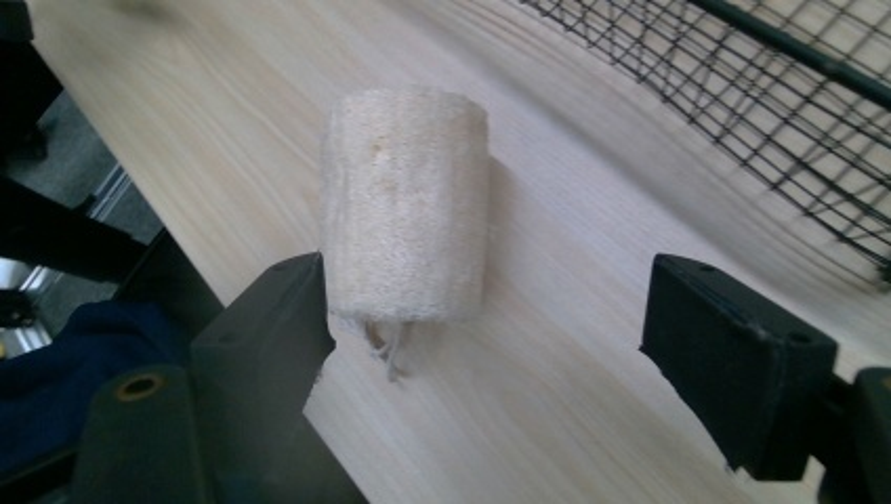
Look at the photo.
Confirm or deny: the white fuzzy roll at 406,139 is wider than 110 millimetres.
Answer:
no
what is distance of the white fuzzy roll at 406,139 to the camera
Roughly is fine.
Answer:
0.15 metres
